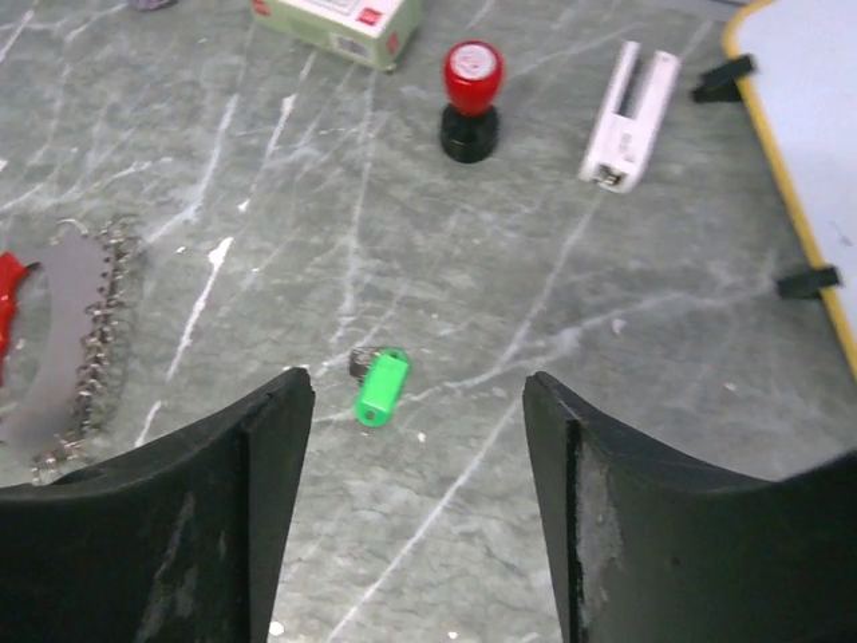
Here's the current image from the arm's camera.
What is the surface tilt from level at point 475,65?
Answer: about 1 degree
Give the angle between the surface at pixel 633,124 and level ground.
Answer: about 2 degrees
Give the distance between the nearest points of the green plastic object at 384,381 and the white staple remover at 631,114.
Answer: about 16.2 cm
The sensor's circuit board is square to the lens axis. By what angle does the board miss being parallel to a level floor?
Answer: about 15 degrees
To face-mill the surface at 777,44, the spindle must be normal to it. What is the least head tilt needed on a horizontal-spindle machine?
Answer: about 59 degrees
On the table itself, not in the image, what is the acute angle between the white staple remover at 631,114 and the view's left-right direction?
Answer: about 68 degrees
